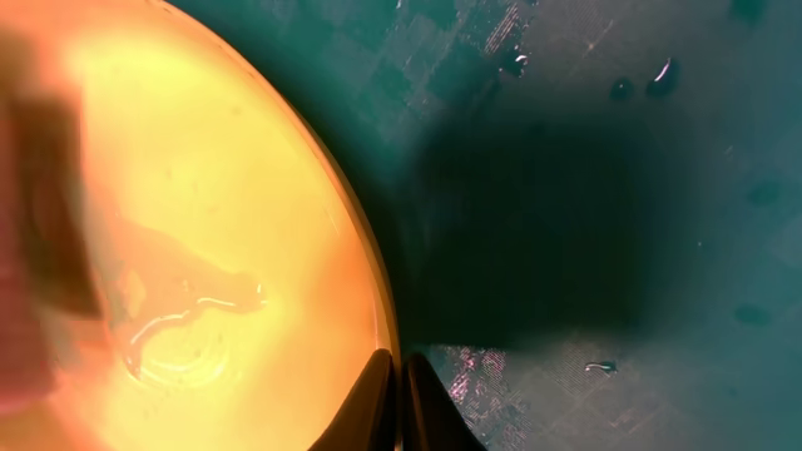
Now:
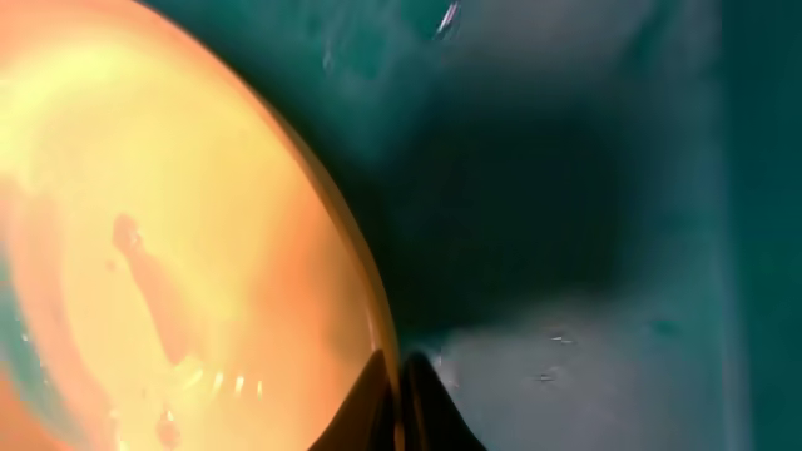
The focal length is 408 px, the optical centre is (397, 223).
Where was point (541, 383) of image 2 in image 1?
[601, 367]
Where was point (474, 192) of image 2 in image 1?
[547, 151]
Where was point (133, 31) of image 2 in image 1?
out of view
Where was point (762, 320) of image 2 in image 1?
out of view
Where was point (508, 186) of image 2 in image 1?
[586, 145]
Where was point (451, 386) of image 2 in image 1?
[499, 364]
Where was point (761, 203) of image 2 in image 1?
out of view
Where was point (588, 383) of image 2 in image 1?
[654, 370]
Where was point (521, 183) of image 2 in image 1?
[602, 143]
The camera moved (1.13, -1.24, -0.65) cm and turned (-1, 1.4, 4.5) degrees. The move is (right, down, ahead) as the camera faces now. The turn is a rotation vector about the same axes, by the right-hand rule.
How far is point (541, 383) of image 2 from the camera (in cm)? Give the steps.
Same point in image 1: (601, 367)
Lens distortion: small
Corrected for the turn = (601, 367) rotated by (1, -1.4, -4.5) degrees = (598, 342)
Disparity in x = 598 - 541 = 57 px
Pixels from centre = 598 - 397 = 201 px
Depth = (focal length * move right - pixels from centre * move ahead) / disparity = (408 * 1.13 - 201 * (-0.65)) / 57 = (461.04 - (-130.65)) / 57 = 591.69 / 57 = 10.4 cm
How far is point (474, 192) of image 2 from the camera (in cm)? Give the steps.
Same point in image 1: (547, 151)
Lens distortion: small
Corrected for the turn = (547, 151) rotated by (1, -1.4, -4.5) degrees = (530, 133)
Disparity in y = 133 - 192 = -59 px
Pixels from centre = 133 - 223 = -90 px
Depth = (focal length * move down - pixels from centre * move ahead) / disparity = (408 * (-1.24) - (-90) * (-0.65)) / (-59) = (-505.92 - 58.5) / (-59) = -564.42 / (-59) = 9.6 cm
